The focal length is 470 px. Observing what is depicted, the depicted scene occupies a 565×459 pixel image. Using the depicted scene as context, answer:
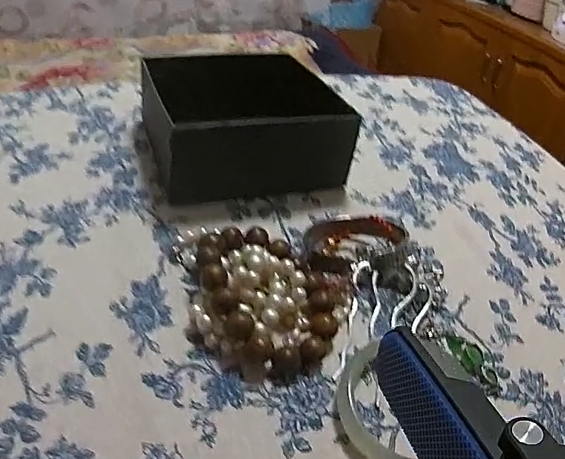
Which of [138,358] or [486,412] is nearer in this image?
[486,412]

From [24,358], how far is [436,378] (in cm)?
18.0

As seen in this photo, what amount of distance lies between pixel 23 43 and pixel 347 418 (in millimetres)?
1452

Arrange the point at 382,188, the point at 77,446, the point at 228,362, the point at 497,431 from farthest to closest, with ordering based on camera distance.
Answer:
the point at 382,188
the point at 228,362
the point at 77,446
the point at 497,431

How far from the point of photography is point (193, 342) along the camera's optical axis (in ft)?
0.710

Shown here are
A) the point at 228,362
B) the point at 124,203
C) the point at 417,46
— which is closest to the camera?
the point at 228,362

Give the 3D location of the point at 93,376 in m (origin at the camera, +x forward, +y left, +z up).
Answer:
(0.190, 0.081, -0.067)

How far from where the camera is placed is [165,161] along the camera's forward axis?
11.39 inches

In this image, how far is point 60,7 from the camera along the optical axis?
177.6cm

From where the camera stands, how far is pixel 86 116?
0.373m

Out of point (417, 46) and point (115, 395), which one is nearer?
point (115, 395)

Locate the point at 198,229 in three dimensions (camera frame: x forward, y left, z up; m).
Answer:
(0.276, 0.050, 0.000)

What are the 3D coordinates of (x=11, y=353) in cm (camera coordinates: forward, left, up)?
(18.8, 12.3, -6.0)

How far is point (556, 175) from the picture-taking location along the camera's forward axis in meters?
0.423

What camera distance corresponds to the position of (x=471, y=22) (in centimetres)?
151.7

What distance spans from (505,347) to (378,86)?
0.356 m

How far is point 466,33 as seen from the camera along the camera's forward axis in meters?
1.549

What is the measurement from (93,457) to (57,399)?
3.2 centimetres

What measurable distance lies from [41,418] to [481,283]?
0.256m

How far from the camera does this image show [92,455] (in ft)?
0.529

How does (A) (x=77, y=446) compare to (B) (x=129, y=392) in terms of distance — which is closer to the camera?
(A) (x=77, y=446)

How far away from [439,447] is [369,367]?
14.1cm

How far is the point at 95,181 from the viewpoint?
0.301 metres
